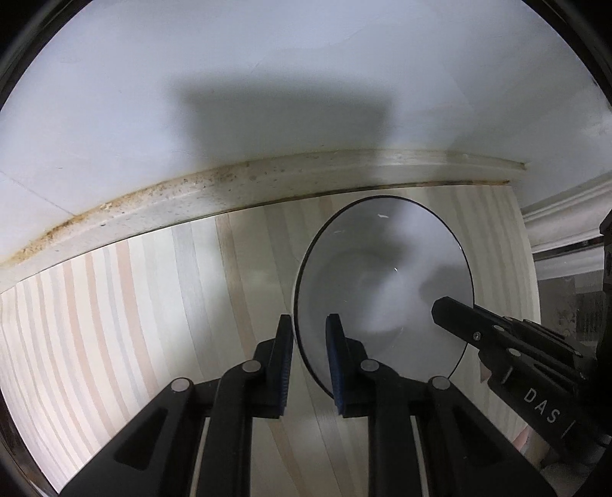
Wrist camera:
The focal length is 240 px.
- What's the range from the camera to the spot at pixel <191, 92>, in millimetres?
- 94 millimetres
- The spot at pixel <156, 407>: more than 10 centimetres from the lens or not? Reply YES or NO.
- NO
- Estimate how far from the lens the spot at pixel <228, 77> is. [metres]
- 0.093 metres
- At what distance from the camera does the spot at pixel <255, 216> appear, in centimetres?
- 20.1 centimetres
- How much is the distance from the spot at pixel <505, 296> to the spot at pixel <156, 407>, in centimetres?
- 40.2 centimetres
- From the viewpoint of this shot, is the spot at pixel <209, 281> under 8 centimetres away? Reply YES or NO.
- NO
